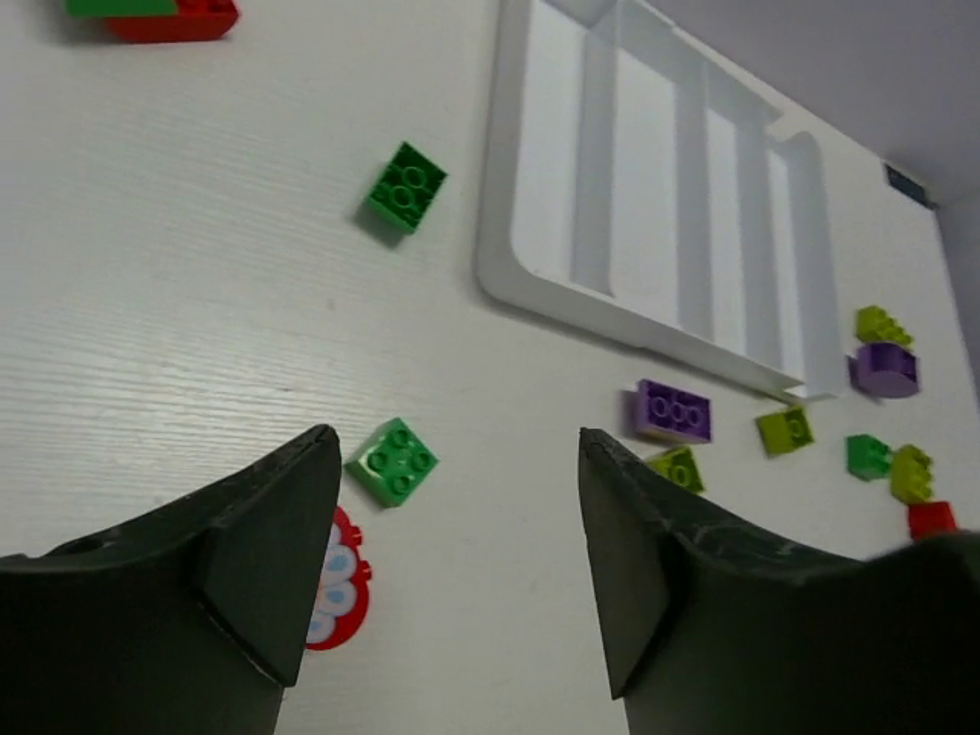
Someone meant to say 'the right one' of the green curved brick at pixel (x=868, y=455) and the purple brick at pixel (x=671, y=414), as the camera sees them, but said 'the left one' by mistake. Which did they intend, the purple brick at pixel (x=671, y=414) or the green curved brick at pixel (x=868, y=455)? The green curved brick.
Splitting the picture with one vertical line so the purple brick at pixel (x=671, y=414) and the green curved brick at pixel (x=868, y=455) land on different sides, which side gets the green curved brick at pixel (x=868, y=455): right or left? Right.
